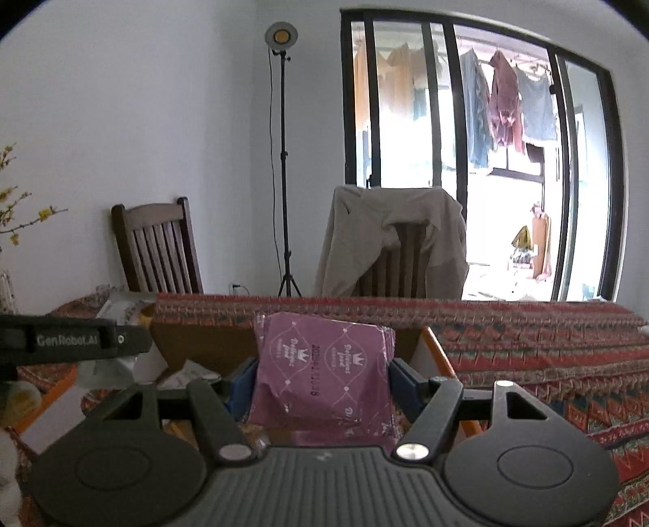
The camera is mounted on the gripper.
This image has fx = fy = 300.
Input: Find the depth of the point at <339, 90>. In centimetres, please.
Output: 157.5 cm
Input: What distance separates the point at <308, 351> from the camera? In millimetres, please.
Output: 133 mm
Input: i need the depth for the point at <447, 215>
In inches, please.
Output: 38.0 in
